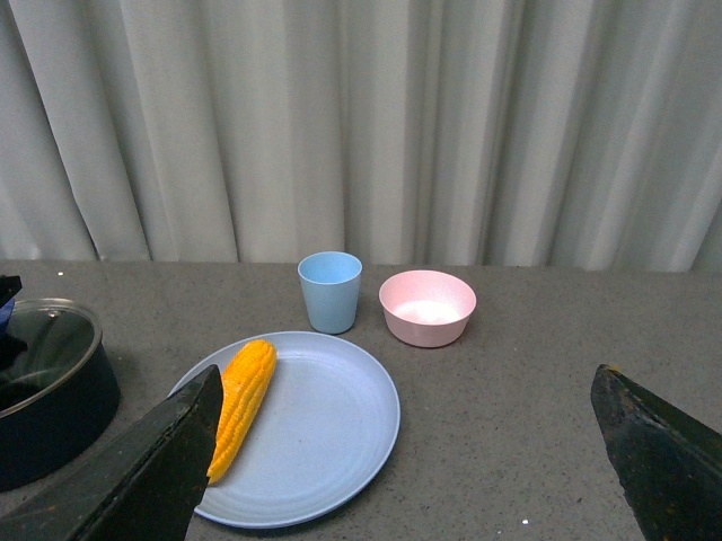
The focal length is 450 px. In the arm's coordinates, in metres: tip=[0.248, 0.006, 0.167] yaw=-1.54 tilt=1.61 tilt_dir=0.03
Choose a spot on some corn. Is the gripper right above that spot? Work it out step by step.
Corn: at (243, 396)
Where the gripper would land: below the image
Error right in the image ≈ -0.121 m
Error up in the image ≈ 0.236 m
Image right, in the arm's axes = (cos(yaw), sin(yaw)) = (cos(-1.54), sin(-1.54)) = (0.031, -1.000)
Image up, in the arm's axes = (-sin(yaw), cos(yaw)) = (1.000, 0.031)
Move = error right × image right + error up × image up = -0.121 × (0.031, -1.000) + 0.236 × (1.000, 0.031) = (0.232, 0.128) m
New position = tip + move = (0.248, 0.006) + (0.232, 0.128) = (0.480, 0.134) m
Distance to move = √(0.232² + 0.128²) = 0.265 m
Lined up (within 0.02 m)? 0.265 ≥ 0.02, so no
